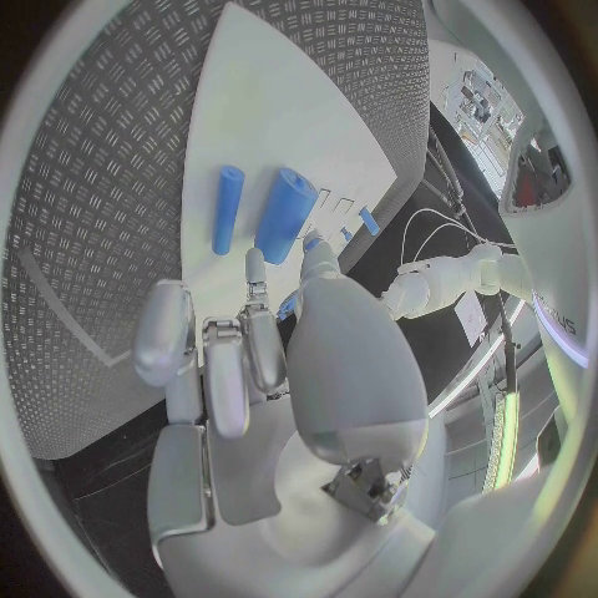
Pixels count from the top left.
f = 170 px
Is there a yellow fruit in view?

no

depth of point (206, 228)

That's 10.5 centimeters.

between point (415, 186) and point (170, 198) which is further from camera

That would be point (415, 186).

